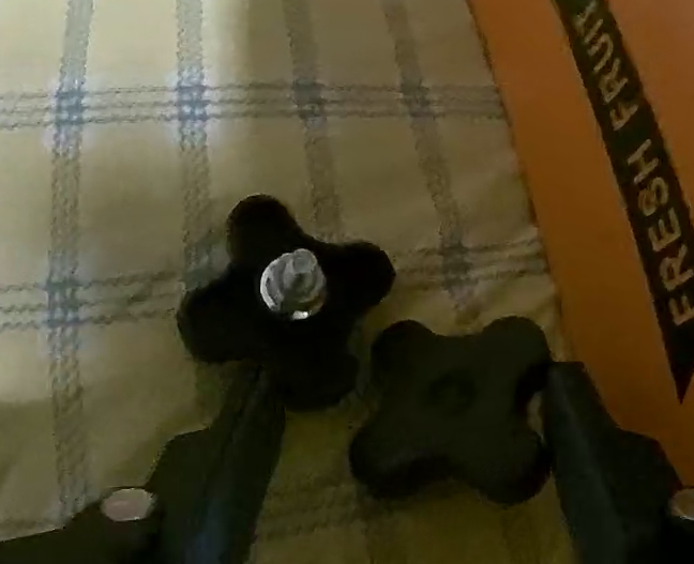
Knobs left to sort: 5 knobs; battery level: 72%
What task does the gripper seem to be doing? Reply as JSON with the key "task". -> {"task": "picking up a black four-lobed knob"}
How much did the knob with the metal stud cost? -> Can't tell from the photo.
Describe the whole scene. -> Two black four-lobed knobs lie on a pale yellowish cloth with a bluish-grey plaid pattern, and one of them has a shiny metal piece sticking up from its centre. Dark gripper fingers reach in from the bottom of the view. Along the right side is an orange box with a black band that reads "FRESH FRUIT".
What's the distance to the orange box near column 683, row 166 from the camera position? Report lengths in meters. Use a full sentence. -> Seen from the camera, the orange box near column 683, row 166 lies at a depth of 0.103 m.
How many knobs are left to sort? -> There are 5 knobs left to sort.
